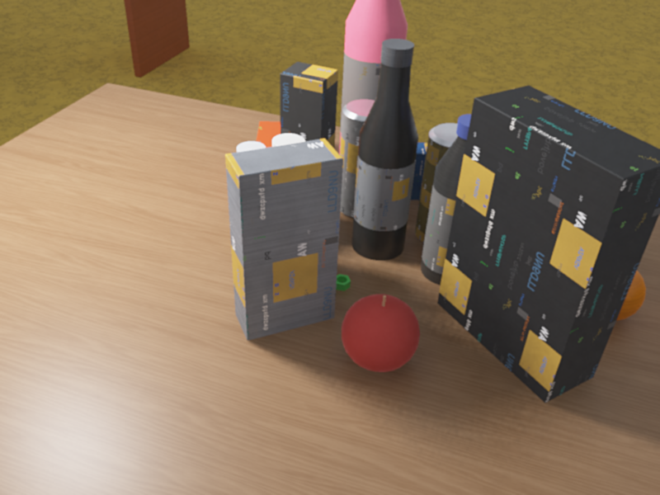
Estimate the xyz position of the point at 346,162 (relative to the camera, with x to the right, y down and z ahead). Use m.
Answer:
(0.019, -0.097, 0.738)

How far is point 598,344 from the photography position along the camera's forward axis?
550 millimetres

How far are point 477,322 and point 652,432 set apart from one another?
170 millimetres

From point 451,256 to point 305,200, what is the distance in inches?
6.41

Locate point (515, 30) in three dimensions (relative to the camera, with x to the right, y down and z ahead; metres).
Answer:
(1.041, -1.217, 3.633)

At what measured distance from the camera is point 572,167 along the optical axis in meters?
0.460

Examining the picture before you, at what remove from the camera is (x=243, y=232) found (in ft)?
1.747

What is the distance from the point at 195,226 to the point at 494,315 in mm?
359

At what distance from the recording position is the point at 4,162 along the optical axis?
0.857 m

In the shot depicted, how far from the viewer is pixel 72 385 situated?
0.554m

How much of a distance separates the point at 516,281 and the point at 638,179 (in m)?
0.142

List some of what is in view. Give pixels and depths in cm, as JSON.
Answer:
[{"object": "box", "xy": [547, 234], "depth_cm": 50.0}]

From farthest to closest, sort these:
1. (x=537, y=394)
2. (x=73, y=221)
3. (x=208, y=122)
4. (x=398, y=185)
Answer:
(x=208, y=122), (x=73, y=221), (x=398, y=185), (x=537, y=394)

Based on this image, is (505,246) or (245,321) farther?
(245,321)

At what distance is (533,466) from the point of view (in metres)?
0.506

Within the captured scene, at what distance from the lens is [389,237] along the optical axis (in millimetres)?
696

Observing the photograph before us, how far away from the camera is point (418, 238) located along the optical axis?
0.741m

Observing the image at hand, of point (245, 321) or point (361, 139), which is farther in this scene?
point (361, 139)
